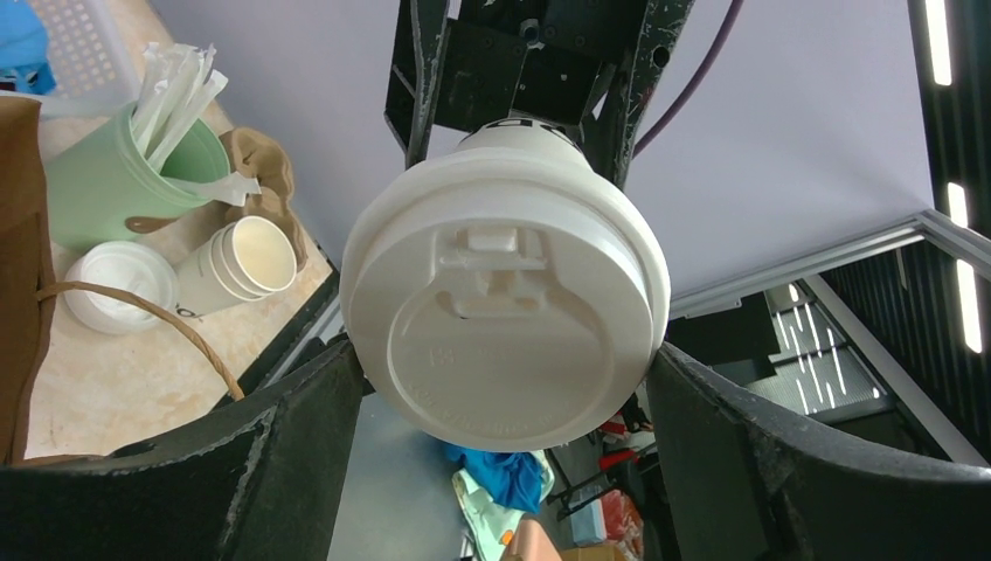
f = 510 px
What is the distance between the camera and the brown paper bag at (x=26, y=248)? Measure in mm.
220

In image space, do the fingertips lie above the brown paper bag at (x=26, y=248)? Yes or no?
No.

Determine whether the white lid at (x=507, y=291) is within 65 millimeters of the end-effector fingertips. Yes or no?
Yes.

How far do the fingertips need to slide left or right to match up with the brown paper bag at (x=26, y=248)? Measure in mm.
left: 210

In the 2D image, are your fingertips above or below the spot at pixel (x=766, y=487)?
Above.

